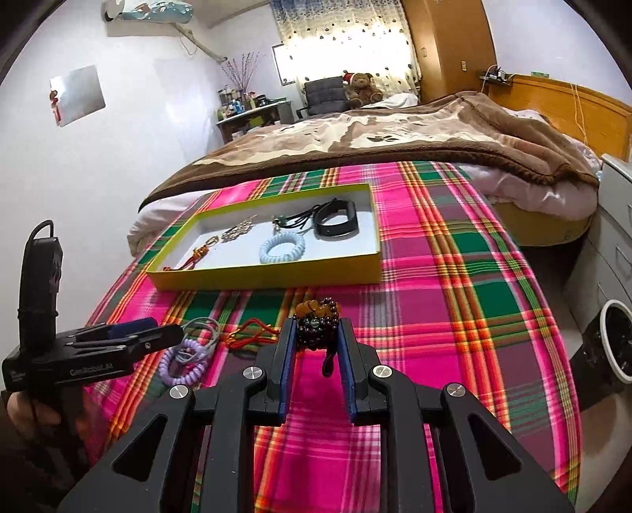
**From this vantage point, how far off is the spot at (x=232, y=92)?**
Approximately 215.5 cm.

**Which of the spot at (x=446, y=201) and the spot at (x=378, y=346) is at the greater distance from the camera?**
The spot at (x=446, y=201).

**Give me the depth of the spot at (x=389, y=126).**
Approximately 103.5 cm.

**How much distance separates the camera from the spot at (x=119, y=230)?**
Approximately 118.1 cm.

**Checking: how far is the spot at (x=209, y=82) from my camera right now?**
Approximately 188.9 cm.

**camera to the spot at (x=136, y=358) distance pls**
Approximately 12.4 cm.

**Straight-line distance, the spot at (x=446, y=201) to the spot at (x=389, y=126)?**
Approximately 98.8 cm.

